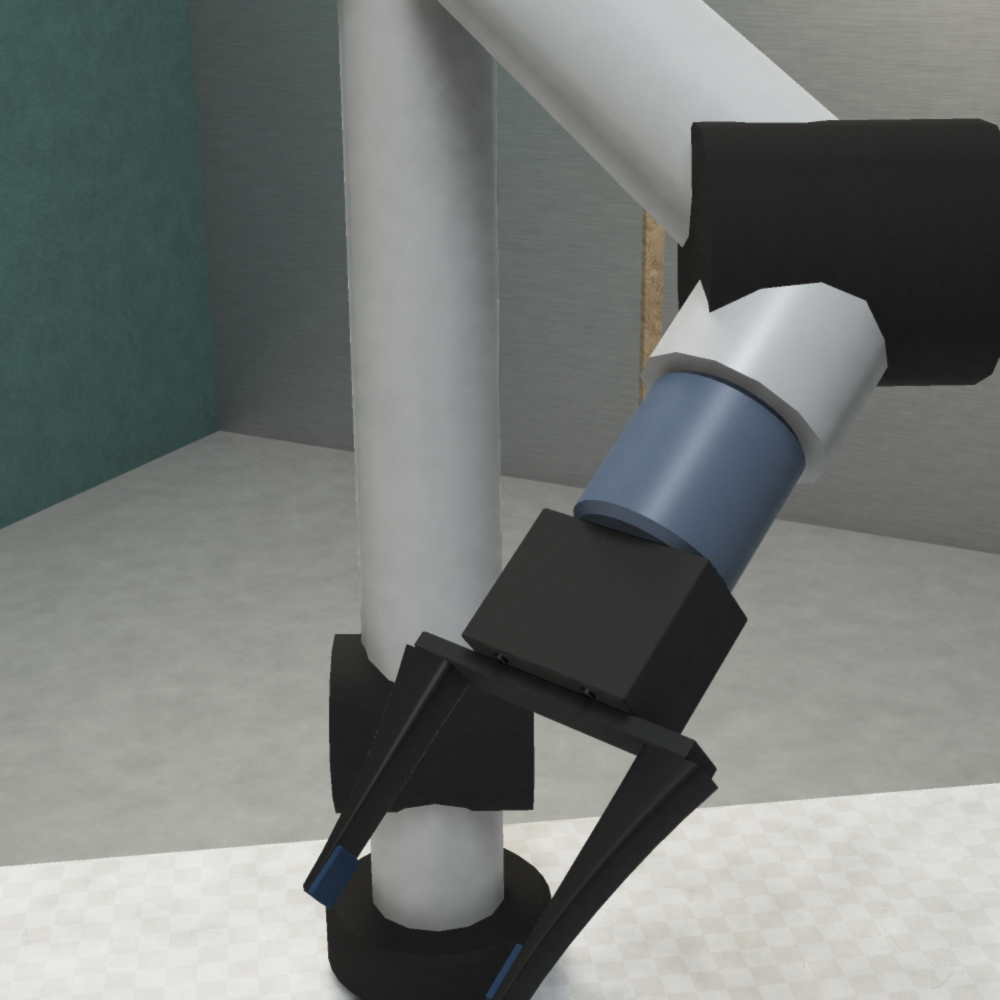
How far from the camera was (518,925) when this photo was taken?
80.3 cm

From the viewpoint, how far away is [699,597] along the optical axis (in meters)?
0.473

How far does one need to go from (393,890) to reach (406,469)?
215 mm

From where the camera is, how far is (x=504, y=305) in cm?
339.1

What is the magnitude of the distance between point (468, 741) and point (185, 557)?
240.9 centimetres

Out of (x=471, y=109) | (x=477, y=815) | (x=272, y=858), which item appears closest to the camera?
(x=471, y=109)

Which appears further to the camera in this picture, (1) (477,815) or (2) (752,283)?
(1) (477,815)

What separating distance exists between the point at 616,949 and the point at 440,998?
10.5cm

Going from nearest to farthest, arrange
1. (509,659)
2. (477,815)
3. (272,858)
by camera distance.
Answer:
(509,659) → (477,815) → (272,858)

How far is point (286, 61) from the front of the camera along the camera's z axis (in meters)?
3.451

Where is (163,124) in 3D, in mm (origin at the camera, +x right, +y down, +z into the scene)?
(-712, -794, 3502)

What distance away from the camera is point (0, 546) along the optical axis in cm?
315.7

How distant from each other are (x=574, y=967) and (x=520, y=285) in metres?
2.618

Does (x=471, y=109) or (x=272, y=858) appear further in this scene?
(x=272, y=858)

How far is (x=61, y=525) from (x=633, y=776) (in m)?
2.950

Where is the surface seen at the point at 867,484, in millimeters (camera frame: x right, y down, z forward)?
(699, -29, 3147)

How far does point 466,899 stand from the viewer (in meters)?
0.797

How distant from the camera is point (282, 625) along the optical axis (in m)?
2.799

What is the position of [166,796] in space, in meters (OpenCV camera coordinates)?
(-0.456, 0.406, 2.265)

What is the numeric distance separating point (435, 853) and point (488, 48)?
373mm

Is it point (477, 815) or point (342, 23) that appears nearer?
point (342, 23)

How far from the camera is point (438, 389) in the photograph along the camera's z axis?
2.349 feet

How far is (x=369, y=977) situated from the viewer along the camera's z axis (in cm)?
79.2
